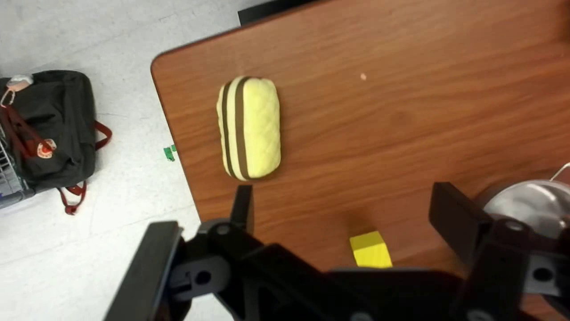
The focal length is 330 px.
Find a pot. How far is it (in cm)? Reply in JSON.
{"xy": [527, 207], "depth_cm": 30.2}
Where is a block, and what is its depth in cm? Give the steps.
Location: (372, 253)
Edge pixels: (353, 256), (387, 247)
Apparent span = √((387 − 353)² + (256 − 247)²) = 35 px
True span ≈ 3.2 cm
Distance = focal length × true span ÷ apparent span = 330 × 3.2 ÷ 35 = 30.2 cm
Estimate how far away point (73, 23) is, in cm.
104.7
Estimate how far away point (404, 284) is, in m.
0.09
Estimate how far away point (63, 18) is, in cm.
104.6
